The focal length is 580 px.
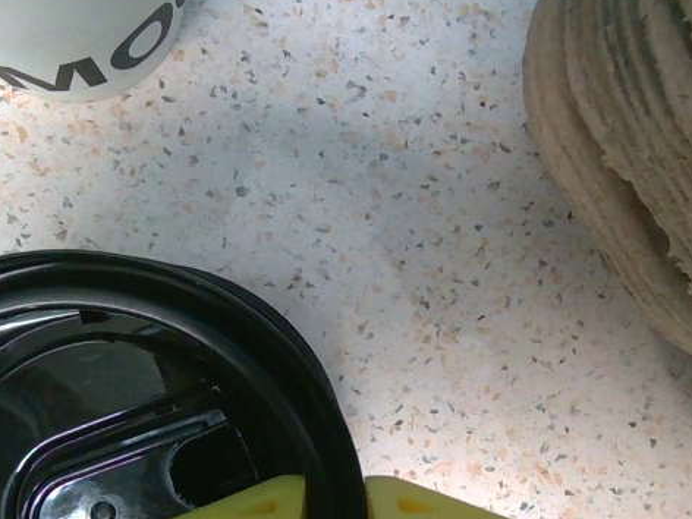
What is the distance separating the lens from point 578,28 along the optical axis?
108 millimetres

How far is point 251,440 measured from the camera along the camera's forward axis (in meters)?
0.099

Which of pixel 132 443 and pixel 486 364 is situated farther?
pixel 486 364

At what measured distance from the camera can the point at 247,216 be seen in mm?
157

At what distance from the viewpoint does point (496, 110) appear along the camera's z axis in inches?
6.73

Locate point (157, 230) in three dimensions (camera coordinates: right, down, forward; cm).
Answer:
(-5.0, -0.8, 15.3)

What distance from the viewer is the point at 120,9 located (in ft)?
0.373

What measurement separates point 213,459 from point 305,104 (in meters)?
0.101

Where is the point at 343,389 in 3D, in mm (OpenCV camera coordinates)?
(-1, 36, 157)

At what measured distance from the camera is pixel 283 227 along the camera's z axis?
0.158 m

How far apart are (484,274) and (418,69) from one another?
62mm

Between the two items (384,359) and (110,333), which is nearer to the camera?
(110,333)

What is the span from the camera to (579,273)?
6.71 inches

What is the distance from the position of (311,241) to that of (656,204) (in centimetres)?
8.5

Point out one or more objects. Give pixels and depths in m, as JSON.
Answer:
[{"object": "top black lid", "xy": [3, 358], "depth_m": 0.096}]

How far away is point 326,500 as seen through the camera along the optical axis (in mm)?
88

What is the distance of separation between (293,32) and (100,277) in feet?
0.346

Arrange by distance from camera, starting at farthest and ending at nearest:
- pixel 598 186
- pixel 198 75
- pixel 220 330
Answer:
pixel 198 75 > pixel 598 186 > pixel 220 330
